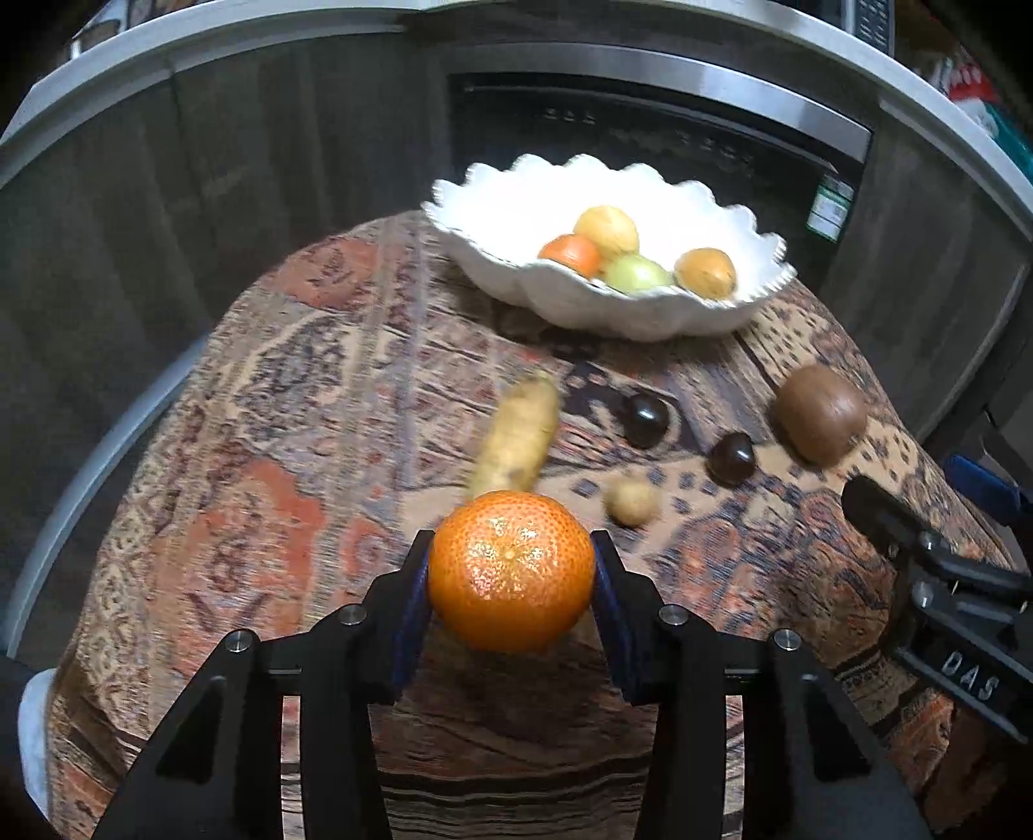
The estimated depth of the patterned cloth from the camera is 0.206 m.
To grasp the orange at [511, 572], the gripper must open about 0.042 m.
In this image, the depth of the golden fruit at [704, 273] is roughly 0.249 m.
